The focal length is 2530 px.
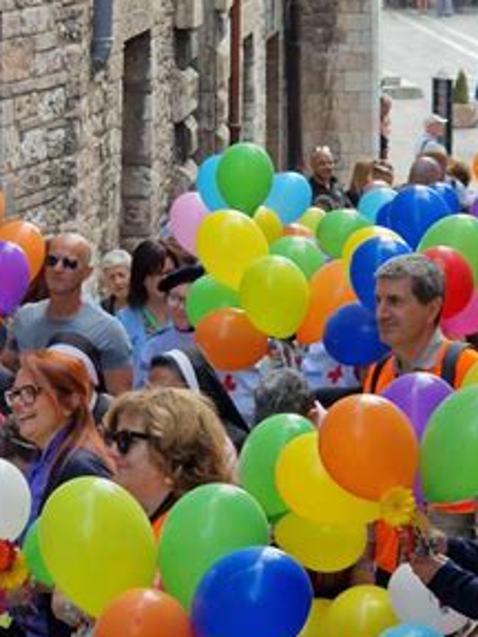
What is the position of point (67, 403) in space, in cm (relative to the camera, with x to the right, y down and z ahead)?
(-43, 21, 629)

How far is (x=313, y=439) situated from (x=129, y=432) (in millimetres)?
577

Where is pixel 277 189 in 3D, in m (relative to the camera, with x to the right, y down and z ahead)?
(0.16, -0.53, 10.37)

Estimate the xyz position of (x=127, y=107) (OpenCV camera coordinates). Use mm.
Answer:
(-685, -1296, 15484)

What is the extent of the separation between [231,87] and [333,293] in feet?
36.8

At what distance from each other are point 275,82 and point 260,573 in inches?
843

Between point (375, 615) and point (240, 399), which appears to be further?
point (240, 399)

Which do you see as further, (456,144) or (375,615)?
(456,144)

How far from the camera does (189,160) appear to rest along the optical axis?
17375 millimetres

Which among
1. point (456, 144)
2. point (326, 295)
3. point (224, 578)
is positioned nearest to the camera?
point (224, 578)

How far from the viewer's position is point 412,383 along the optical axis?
6.28 meters

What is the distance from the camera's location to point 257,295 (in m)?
8.17

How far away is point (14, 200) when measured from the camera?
1179 centimetres

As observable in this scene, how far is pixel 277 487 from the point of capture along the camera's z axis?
19.9ft

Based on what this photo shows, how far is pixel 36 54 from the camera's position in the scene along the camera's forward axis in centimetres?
1215

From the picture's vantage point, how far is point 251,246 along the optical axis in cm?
890

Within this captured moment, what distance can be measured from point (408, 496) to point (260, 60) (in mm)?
16722

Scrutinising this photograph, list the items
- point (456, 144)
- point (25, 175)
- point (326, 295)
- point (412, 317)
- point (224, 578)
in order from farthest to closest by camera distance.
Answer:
point (456, 144)
point (25, 175)
point (326, 295)
point (412, 317)
point (224, 578)

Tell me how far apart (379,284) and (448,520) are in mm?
740

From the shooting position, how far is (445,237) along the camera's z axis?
831cm

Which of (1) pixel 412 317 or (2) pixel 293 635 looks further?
(1) pixel 412 317

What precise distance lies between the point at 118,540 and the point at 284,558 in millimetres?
355

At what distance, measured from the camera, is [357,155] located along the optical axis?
27016 millimetres
